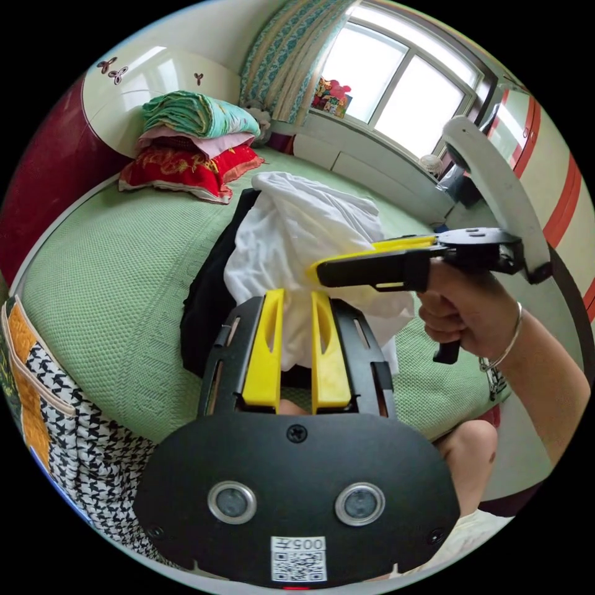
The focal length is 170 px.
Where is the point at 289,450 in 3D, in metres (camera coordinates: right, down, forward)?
(-0.003, 0.045, 0.042)

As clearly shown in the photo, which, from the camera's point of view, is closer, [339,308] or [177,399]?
[339,308]

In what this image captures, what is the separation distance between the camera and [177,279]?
0.222 meters

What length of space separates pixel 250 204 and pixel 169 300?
0.595 ft

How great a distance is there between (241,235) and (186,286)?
116mm

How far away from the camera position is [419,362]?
0.975ft

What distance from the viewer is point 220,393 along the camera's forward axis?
0.062m

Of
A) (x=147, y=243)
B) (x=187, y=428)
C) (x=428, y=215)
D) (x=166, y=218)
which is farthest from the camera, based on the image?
(x=428, y=215)

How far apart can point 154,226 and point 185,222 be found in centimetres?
6.6

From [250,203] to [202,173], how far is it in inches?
11.32

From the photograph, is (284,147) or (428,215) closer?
(284,147)

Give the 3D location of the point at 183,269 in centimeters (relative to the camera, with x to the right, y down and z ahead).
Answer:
(-18.2, -5.0, 23.4)

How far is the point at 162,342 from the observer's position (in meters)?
0.170

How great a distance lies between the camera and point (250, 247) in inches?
7.31

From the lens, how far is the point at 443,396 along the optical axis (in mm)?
264

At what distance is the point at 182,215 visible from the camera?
0.300 metres

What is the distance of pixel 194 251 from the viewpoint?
26.0 centimetres

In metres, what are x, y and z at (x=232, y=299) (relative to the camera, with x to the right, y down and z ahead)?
(-0.065, -0.003, 0.158)

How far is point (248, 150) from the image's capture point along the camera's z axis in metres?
0.580

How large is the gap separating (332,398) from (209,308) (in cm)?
13.4

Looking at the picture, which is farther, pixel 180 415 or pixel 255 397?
pixel 180 415

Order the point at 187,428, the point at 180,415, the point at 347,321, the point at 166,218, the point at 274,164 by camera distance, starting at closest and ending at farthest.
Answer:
the point at 187,428 < the point at 347,321 < the point at 180,415 < the point at 166,218 < the point at 274,164

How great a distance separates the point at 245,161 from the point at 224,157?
154 millimetres
